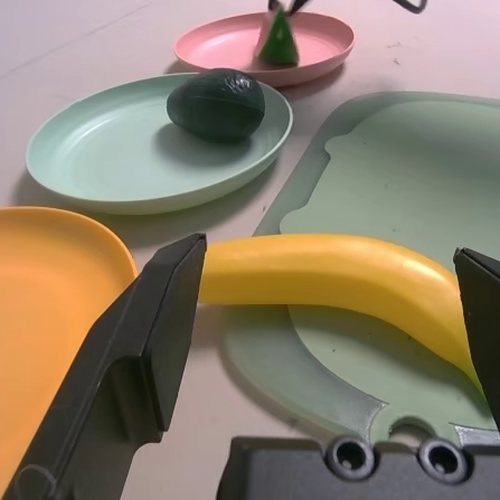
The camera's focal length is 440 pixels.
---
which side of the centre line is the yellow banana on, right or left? right
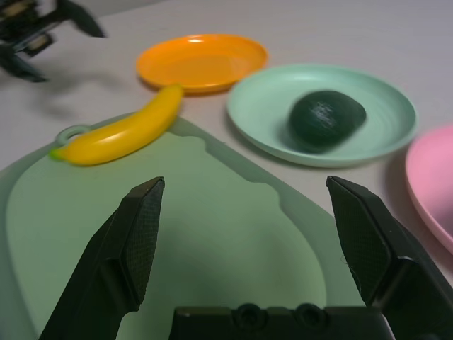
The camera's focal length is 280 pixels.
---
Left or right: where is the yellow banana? left
